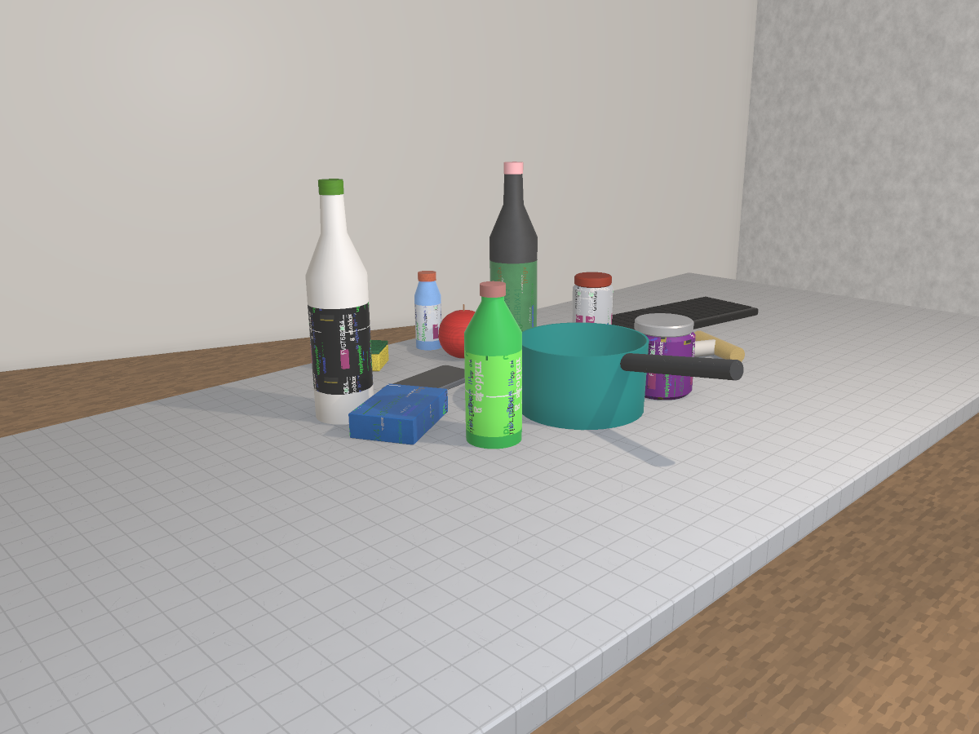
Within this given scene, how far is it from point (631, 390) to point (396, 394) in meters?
0.296

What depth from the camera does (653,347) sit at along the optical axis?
3.697 feet

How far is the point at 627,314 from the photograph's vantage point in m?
1.552

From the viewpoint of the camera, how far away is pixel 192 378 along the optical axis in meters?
3.677

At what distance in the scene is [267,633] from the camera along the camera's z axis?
0.648 meters

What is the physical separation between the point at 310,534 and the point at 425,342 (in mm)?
632

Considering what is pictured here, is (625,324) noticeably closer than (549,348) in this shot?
No

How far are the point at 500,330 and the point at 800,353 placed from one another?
0.632 meters

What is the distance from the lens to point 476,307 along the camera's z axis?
4641 millimetres

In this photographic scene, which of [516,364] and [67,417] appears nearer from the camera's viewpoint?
[516,364]

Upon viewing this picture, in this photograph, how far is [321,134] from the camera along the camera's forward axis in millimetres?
4070

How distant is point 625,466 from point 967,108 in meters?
3.633

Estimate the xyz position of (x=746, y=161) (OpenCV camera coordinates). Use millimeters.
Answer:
(1544, -1230, 5079)

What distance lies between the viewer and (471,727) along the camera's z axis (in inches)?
21.57

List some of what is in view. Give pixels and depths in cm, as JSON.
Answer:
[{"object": "bottle", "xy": [493, 372], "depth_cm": 96.4}]

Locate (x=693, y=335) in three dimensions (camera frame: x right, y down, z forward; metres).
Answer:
(0.276, -0.042, 1.145)

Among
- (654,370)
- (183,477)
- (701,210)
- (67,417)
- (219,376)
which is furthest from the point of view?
(701,210)

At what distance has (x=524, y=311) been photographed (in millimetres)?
1340
